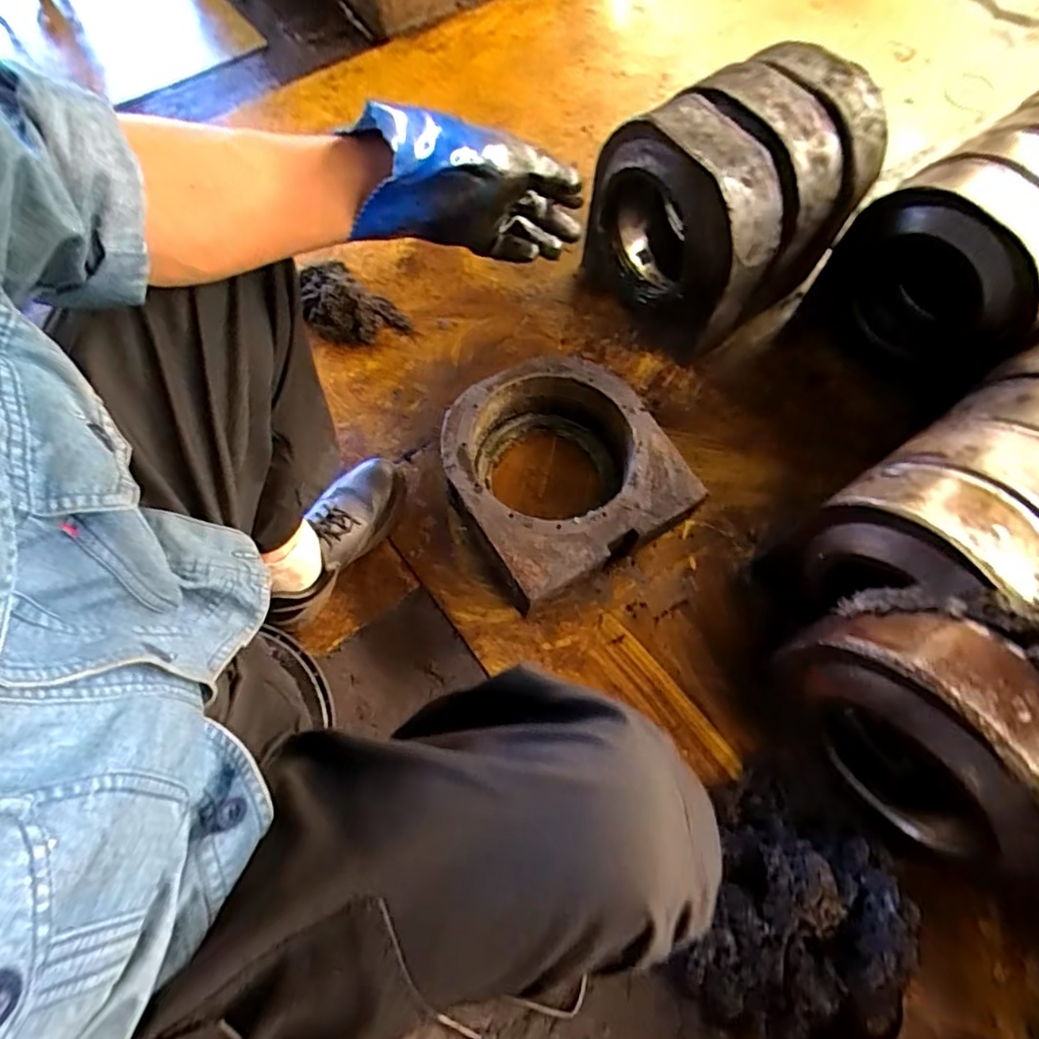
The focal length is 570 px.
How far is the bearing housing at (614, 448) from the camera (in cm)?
83.1
